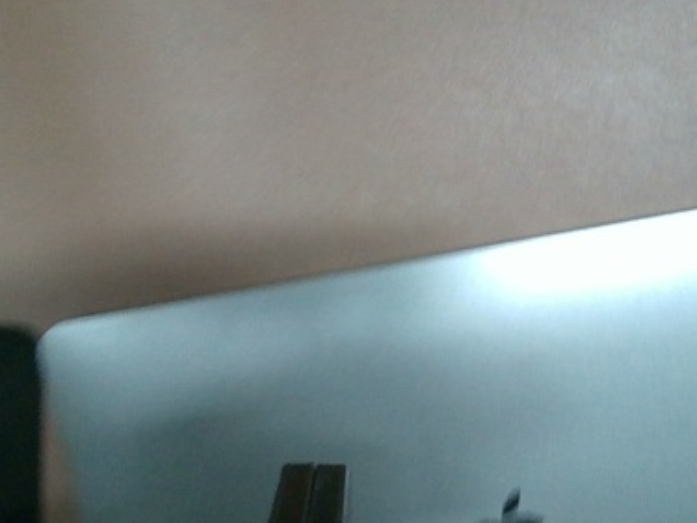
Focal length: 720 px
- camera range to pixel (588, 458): 26 centimetres
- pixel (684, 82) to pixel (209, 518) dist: 23 centimetres
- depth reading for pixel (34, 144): 26 centimetres
